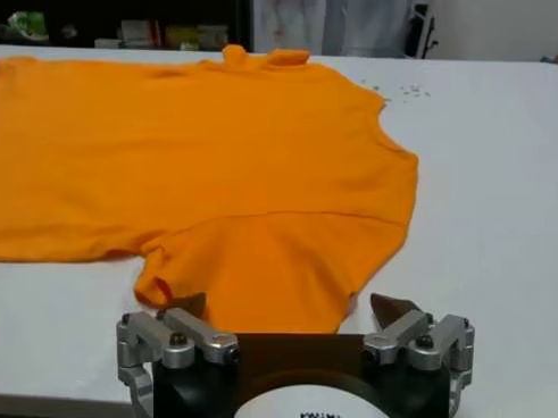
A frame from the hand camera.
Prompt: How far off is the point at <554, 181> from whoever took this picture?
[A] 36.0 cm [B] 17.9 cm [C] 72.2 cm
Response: [A]

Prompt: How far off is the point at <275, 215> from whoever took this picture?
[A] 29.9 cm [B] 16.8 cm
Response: [A]

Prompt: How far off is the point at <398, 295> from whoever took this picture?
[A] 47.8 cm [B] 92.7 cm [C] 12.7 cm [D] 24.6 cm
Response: [D]

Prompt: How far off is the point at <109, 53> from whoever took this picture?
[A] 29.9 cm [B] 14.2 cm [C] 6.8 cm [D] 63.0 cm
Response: [D]

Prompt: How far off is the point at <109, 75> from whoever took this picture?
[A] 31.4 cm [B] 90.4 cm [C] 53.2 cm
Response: [C]

